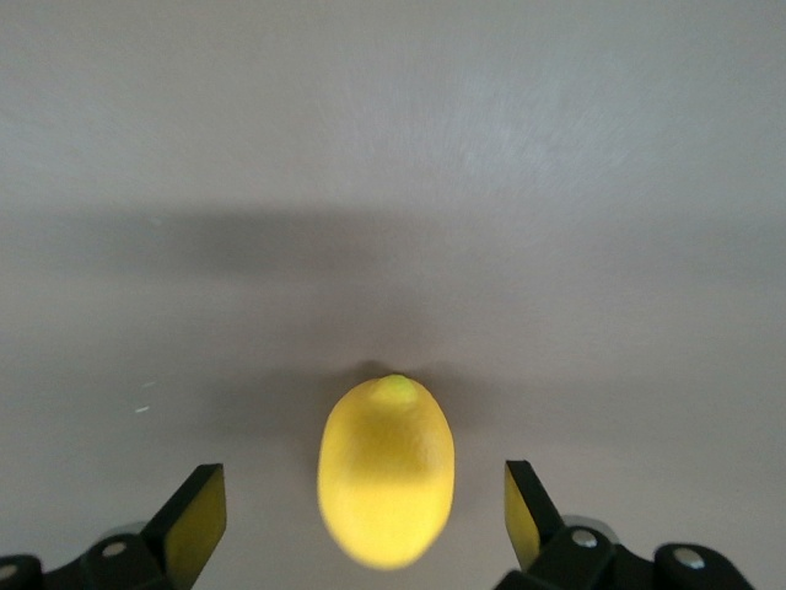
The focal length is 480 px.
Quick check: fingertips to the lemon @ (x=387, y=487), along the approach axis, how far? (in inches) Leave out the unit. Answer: 0.9
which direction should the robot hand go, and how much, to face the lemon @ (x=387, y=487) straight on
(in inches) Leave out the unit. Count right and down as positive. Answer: (0.3, 0.8)
